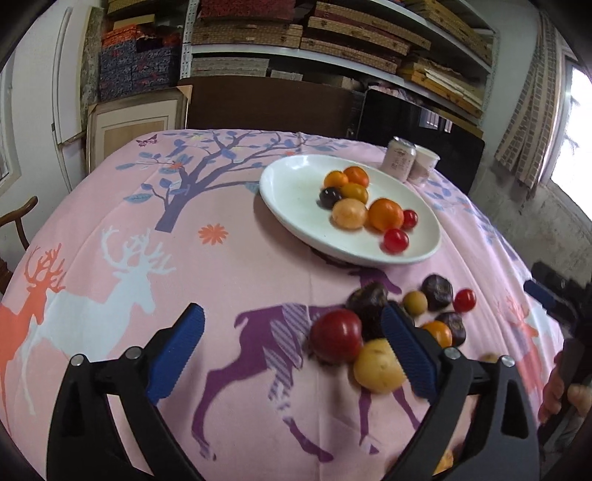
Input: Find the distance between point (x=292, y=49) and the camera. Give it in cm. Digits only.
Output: 79.9
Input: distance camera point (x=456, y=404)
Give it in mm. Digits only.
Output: 40
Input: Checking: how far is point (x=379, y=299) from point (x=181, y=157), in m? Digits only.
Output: 0.401
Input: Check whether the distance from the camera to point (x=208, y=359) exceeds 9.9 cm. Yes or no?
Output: Yes.
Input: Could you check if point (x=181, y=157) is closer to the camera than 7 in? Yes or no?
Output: No.
